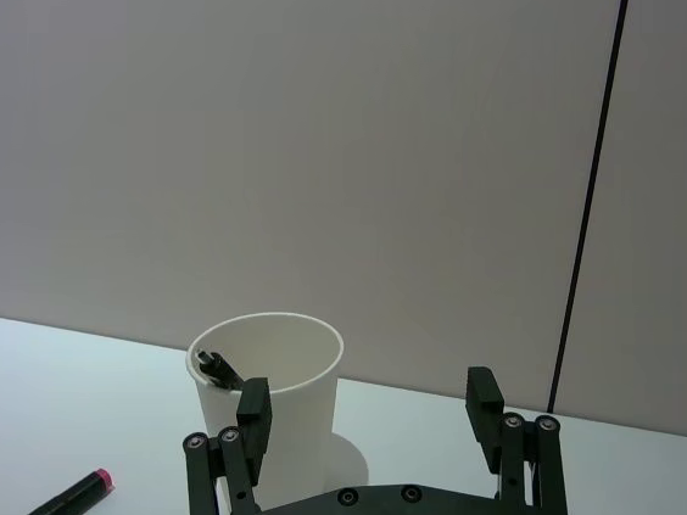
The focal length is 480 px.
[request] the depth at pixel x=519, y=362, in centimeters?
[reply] 38.4 cm.
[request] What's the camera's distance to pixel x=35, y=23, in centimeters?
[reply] 39.7 cm.
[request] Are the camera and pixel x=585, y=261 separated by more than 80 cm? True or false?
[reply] False.
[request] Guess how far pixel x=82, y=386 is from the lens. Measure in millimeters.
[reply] 430 mm.
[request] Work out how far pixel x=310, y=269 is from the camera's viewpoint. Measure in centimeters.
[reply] 41.1 cm.
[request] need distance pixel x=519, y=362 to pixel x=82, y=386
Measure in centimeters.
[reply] 37.7 cm.
